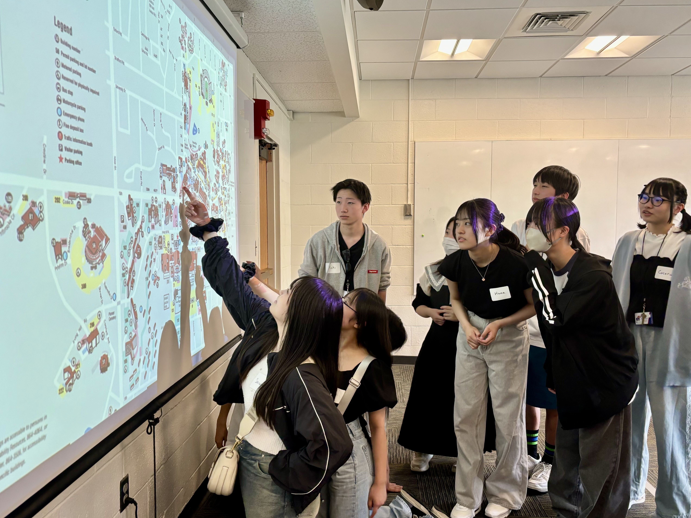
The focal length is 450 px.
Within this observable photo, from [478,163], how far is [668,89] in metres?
1.93

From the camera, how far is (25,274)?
850 mm

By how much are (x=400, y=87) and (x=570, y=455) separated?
3.63m

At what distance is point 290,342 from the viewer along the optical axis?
129 centimetres

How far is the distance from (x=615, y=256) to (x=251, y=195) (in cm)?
195

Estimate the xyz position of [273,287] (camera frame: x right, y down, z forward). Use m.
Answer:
(-0.67, 0.26, 4.14)

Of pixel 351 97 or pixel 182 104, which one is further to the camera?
pixel 351 97

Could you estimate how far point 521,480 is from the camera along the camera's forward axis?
2.10 m

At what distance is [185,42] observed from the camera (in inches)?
63.0

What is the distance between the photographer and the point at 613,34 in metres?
3.43

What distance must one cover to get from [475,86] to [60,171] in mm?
4220

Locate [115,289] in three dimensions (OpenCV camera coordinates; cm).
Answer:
(-59, 8, 115)

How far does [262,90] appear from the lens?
11.2 ft

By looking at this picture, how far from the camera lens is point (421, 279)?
8.44ft

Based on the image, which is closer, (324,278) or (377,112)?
(324,278)

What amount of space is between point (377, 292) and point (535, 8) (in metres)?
2.22

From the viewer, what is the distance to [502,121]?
441 centimetres

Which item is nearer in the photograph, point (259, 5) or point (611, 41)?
point (259, 5)

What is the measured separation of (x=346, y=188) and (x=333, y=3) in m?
0.89

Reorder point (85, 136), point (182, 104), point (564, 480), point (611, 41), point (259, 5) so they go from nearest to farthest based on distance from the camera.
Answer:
point (85, 136)
point (182, 104)
point (564, 480)
point (259, 5)
point (611, 41)

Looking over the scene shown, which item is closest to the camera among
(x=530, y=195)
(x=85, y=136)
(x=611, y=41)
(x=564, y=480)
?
(x=85, y=136)

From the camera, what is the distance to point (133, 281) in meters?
1.24

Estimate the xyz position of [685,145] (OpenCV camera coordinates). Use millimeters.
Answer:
(3210, -1075, 4253)
